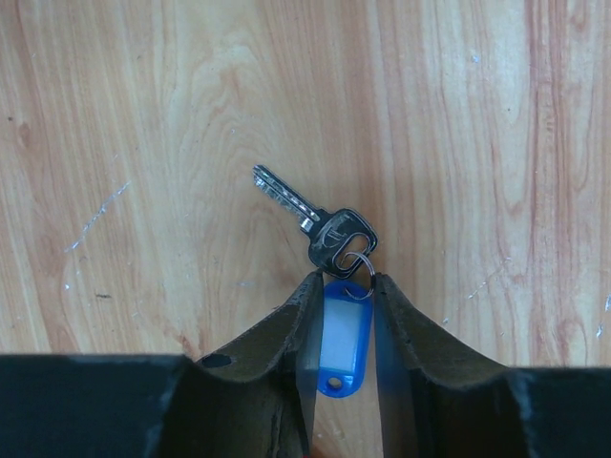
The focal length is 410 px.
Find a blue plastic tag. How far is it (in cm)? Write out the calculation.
Pixel: (347, 312)
Edges: (341, 397), (349, 281)
Apparent size = √((349 - 341)² + (397 - 281)²) = 116 px
Real size ≈ 4.1 cm
Distance from the camera = focal length · real size / apparent size = 410 · 4.1 / 116 = 14.5 cm
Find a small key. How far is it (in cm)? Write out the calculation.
Pixel: (329, 229)
Edges: (254, 169), (346, 246)
Apparent size = √((346 - 254)² + (246 - 169)²) = 120 px
Real size ≈ 4.5 cm
Distance from the camera = focal length · real size / apparent size = 410 · 4.5 / 120 = 15.4 cm
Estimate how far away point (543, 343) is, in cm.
15.0
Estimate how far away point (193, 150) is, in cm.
15.5
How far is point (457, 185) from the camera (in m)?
0.144
